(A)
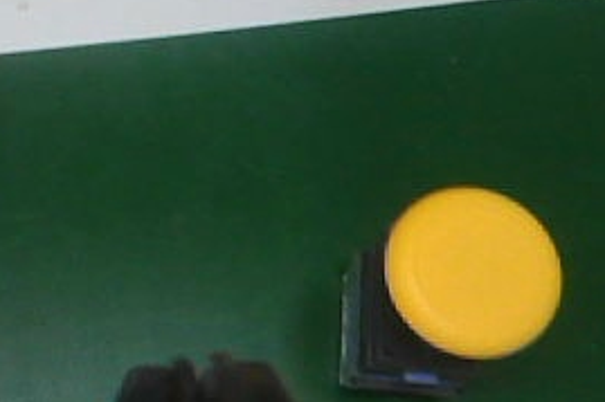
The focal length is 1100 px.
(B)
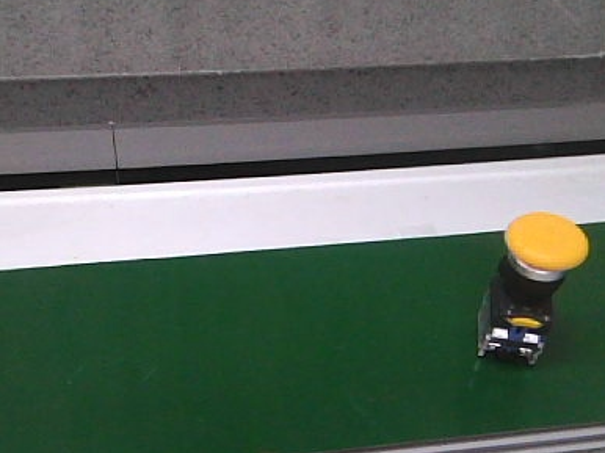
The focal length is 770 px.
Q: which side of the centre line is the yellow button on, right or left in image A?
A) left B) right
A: B
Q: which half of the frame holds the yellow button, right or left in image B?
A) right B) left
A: A
